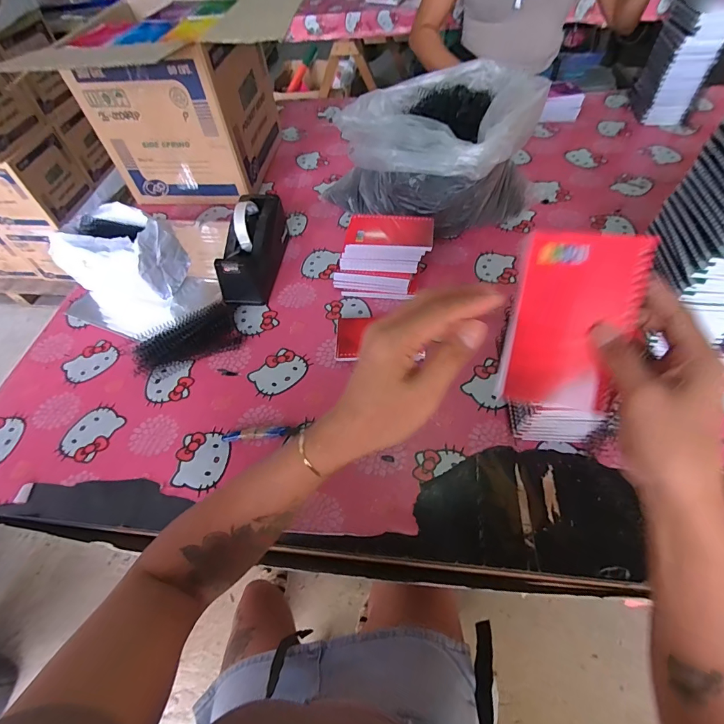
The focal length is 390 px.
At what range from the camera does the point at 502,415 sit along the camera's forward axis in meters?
0.53

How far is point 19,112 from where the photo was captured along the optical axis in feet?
5.46

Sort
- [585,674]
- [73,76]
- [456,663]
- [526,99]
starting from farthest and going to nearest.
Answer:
1. [585,674]
2. [73,76]
3. [526,99]
4. [456,663]

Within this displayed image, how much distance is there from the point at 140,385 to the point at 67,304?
0.955ft

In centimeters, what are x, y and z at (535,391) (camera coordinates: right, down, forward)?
(14.3, 2.5, 32.0)

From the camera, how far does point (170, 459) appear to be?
1.724 feet

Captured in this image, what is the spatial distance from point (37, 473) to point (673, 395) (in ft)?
2.32

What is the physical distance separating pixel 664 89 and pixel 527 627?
144.0 centimetres

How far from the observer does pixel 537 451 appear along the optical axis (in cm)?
50.0

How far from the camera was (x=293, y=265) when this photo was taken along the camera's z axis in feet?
2.46

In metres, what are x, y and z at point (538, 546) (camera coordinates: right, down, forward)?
(0.198, 0.207, 0.436)

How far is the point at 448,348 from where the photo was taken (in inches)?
10.01

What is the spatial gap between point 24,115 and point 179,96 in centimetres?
158.5

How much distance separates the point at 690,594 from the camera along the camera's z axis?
0.25 meters

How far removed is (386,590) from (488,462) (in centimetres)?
30.4

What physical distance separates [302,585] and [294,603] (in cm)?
5.2

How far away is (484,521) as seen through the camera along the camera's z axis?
0.45m

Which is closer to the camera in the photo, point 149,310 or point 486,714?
point 486,714

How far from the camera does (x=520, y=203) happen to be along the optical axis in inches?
30.39

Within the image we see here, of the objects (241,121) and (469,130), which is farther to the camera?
(241,121)

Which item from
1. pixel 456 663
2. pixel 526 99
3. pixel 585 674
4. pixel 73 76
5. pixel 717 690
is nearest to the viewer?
pixel 717 690

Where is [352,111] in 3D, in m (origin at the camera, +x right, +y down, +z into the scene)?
(-0.018, -0.494, 0.764)

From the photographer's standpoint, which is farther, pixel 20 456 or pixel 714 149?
pixel 20 456
